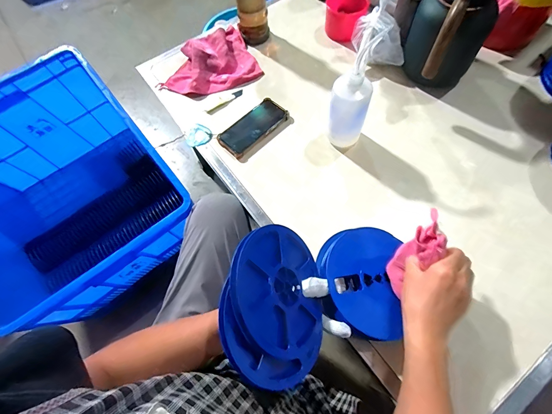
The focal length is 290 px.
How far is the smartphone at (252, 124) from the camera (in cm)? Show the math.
Edge pixels: (226, 150), (279, 105)
Physical size parallel to the image plane ≈ 15.7 cm
Apparent size = √((279 − 226)² + (150 − 105)²) = 70 px
Distance = focal length × physical size / apparent size = 290 × 15.7 / 70 = 65.0 cm
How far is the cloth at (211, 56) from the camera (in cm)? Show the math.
Edge pixels: (160, 86), (248, 52)
Physical size parallel to the image plane ≈ 24.2 cm
Apparent size = √((248 − 160)² + (86 − 52)²) = 94 px
Distance = focal length × physical size / apparent size = 290 × 24.2 / 94 = 74.7 cm
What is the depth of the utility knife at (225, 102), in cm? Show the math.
Edge pixels: (205, 112), (241, 89)
Physical size parallel to the image plane ≈ 10.5 cm
Apparent size = √((241 − 205)² + (112 − 89)²) = 43 px
Distance = focal length × physical size / apparent size = 290 × 10.5 / 43 = 70.8 cm
